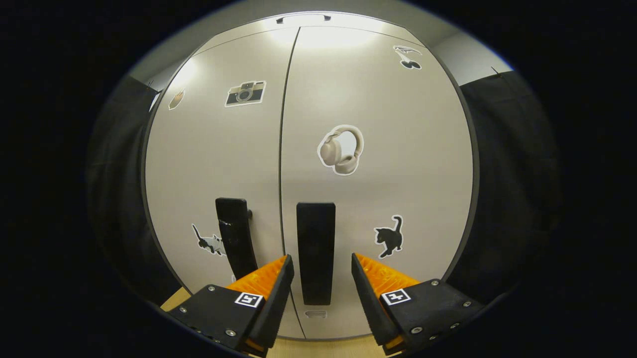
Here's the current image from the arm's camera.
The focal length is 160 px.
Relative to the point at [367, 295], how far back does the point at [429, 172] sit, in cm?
~8.4 cm

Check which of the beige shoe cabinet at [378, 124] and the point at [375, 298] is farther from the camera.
The beige shoe cabinet at [378, 124]

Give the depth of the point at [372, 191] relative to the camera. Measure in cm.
~16.1 cm

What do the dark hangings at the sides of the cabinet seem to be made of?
They seem to be made of black fabric.

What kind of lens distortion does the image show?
Strong fisheye distortion

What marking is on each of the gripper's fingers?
Each finger has a small black and white square marker on it.

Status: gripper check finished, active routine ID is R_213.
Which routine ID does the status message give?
R_213

